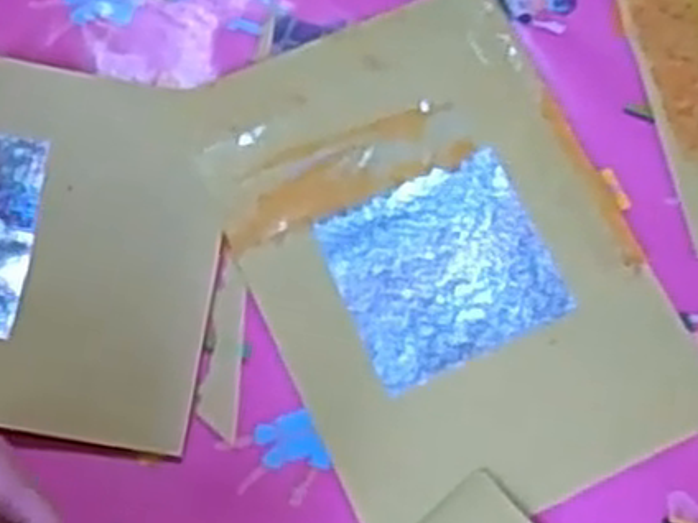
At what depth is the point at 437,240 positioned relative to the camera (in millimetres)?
550

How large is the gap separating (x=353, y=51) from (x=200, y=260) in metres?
0.121

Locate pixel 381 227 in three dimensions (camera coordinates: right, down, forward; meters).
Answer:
(0.014, -0.015, 0.550)

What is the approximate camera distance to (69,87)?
0.549 m

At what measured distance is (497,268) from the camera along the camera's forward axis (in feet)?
1.800

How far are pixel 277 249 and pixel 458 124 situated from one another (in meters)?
0.100

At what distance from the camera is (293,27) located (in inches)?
22.59

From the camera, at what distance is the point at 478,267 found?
0.548 m

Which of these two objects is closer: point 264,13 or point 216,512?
point 216,512

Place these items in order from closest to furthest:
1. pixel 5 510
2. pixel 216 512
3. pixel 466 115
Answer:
pixel 5 510, pixel 216 512, pixel 466 115

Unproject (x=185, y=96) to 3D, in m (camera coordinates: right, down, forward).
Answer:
(-0.073, -0.074, 0.554)

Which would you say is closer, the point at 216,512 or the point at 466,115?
the point at 216,512

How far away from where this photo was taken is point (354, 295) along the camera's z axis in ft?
1.774

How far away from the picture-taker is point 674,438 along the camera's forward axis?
0.532m

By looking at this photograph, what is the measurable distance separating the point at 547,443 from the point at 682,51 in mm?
193

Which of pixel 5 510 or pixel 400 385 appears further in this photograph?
pixel 400 385

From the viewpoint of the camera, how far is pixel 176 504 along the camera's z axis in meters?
0.513

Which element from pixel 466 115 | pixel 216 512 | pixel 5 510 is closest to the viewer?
pixel 5 510

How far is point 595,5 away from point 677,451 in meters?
0.207

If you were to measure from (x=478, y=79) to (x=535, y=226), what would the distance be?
0.072 meters

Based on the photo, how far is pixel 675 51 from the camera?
578 mm

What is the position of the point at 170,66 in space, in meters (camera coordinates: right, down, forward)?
(-0.082, -0.089, 0.567)

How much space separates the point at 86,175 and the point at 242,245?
0.247 feet
